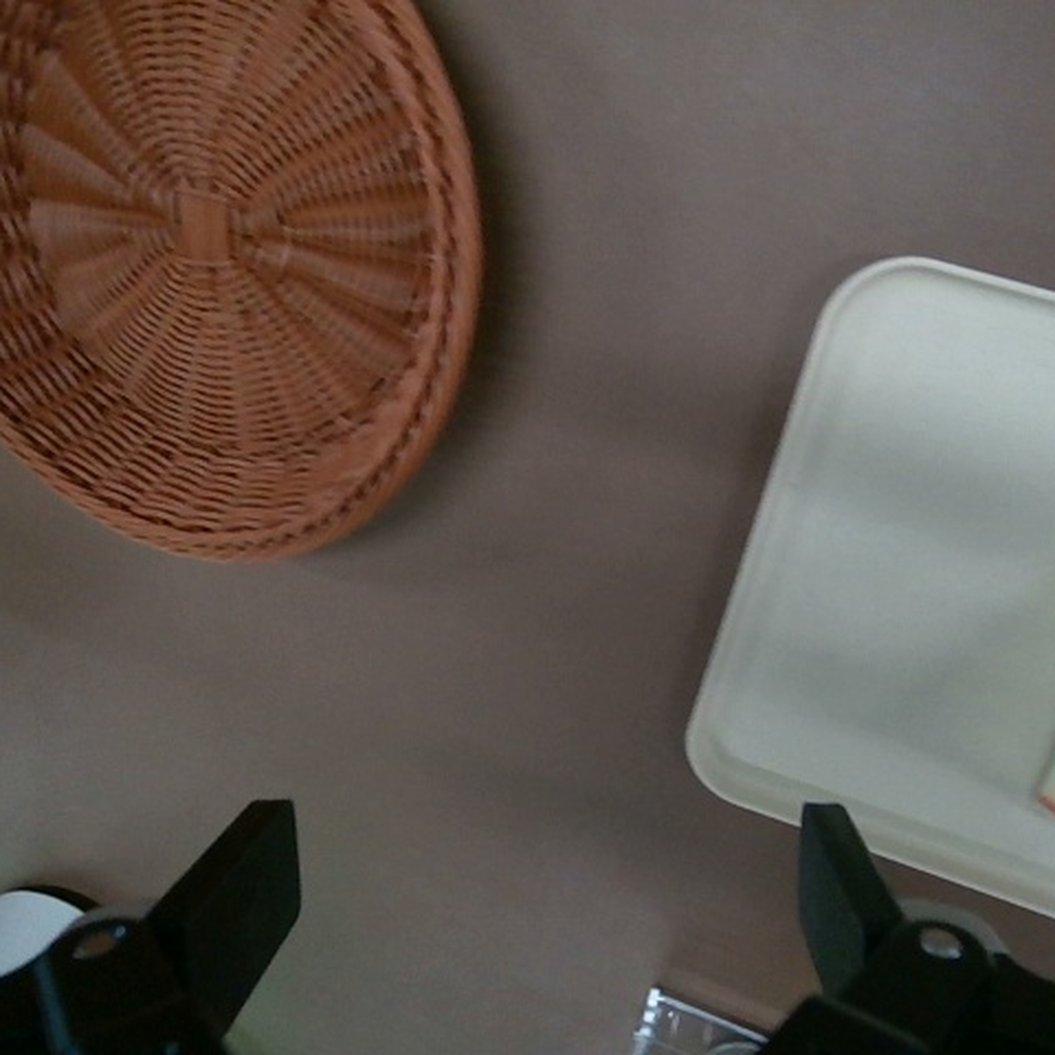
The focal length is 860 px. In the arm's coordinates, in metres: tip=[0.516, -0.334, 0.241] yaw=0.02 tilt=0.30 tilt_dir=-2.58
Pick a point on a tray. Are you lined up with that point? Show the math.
Tray: at (996, 445)
Going straight down, the gripper lands at: (724, 493)
Offset right in the image ≈ 0.111 m
Offset up in the image ≈ 0.028 m
Image right, in the arm's axes = (cos(yaw), sin(yaw)) = (cos(0.02), sin(0.02)) = (1.000, 0.020)
Image up, in the arm's axes = (-sin(yaw), cos(yaw)) = (-0.020, 1.000)
Move = offset right · image right + offset up · image up = 0.111 · (1.000, 0.020) + 0.028 · (-0.020, 1.000) = (0.110, 0.030) m
Goal = tip + move = (0.516, -0.334) + (0.110, 0.030) = (0.626, -0.304) m
Distance to move = √(0.110² + 0.030²) = 0.114 m
Lined up (within 0.02 m)? 0.114 ≥ 0.02, so no
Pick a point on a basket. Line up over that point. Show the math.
Basket: at (196, 231)
Going straight down, the gripper lands at: (724, 493)
Offset right in the image ≈ -0.246 m
Offset up in the image ≈ 0.115 m
Image right, in the arm's axes = (cos(yaw), sin(yaw)) = (cos(0.02), sin(0.02)) = (1.000, 0.020)
Image up, in the arm's axes = (-sin(yaw), cos(yaw)) = (-0.020, 1.000)
Move = offset right · image right + offset up · image up = -0.246 · (1.000, 0.020) + 0.115 · (-0.020, 1.000) = (-0.248, 0.110) m
Goal = tip + move = (0.516, -0.334) + (-0.248, 0.110) = (0.268, -0.224) m
Distance to move = √((-0.248)² + 0.110²) = 0.271 m
Lined up before the move (within 0.02 m)? 0.271 ≥ 0.02, so no
